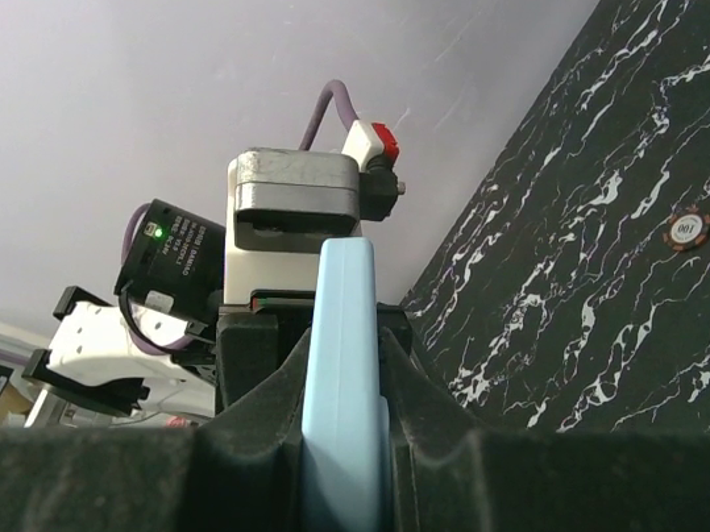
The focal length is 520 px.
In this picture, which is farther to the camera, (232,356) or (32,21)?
(32,21)

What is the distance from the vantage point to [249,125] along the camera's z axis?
717 mm

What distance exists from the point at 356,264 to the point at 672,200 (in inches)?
17.94

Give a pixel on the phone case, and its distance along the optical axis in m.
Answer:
(340, 345), 0.095 m

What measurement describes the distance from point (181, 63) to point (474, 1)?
40.5cm

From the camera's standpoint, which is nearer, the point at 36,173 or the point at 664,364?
the point at 664,364

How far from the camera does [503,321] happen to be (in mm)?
596

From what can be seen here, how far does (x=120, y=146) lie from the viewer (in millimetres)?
695

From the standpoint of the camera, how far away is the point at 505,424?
0.111 metres

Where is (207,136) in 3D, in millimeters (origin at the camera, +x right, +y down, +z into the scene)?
(-203, -179, 712)

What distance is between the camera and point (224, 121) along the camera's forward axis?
2.324ft

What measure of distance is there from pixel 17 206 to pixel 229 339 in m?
0.671

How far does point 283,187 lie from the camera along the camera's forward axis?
18.0cm

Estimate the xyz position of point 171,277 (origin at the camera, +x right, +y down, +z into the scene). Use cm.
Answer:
(-9.2, 0.6, 26.0)

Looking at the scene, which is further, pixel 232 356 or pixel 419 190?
pixel 419 190

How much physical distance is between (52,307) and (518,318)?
662 mm

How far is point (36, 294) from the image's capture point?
75.4 cm

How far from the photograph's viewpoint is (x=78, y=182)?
703 mm
